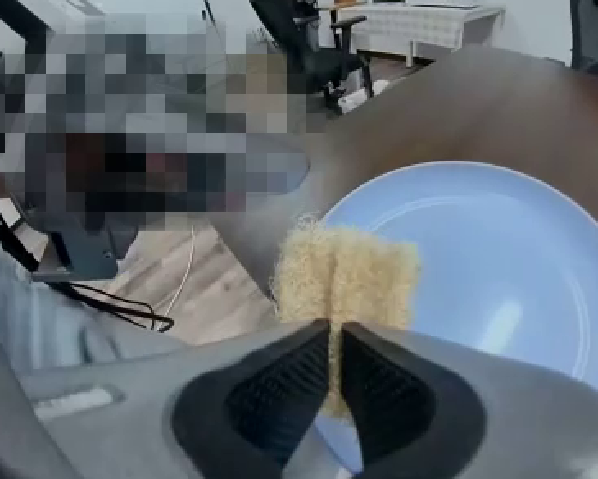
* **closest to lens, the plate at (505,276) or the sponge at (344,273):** The sponge.
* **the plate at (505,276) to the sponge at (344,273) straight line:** 5.9 in.
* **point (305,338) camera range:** 3.8 in.
